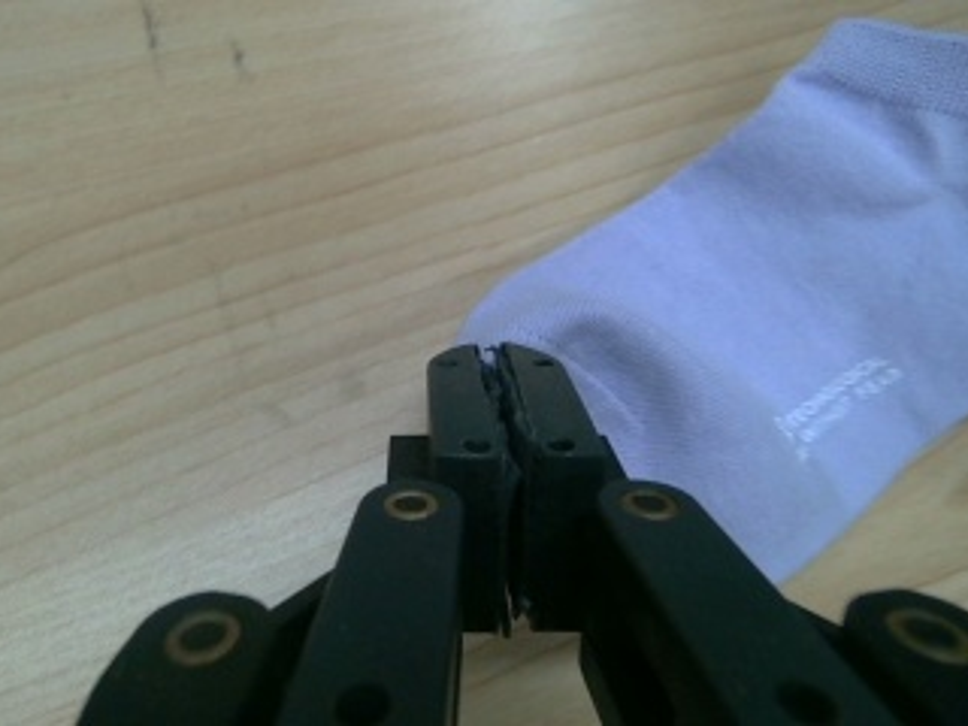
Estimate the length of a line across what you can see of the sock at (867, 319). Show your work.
Real size ≈ 8.4 cm
Edges: (724, 140), (951, 424)
Apparent size = √((951 - 724)² + (424 - 140)²) = 364 px
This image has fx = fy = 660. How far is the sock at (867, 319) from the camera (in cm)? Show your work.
Depth = focal length · real size / apparent size = 660 · 8.4 / 364 = 15.2 cm
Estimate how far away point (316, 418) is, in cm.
13.7
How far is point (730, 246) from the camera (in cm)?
15.5
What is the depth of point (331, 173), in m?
0.163
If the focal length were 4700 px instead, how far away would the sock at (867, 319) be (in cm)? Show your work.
Depth = focal length · real size / apparent size = 4700 · 8.4 / 364 = 108.5 cm
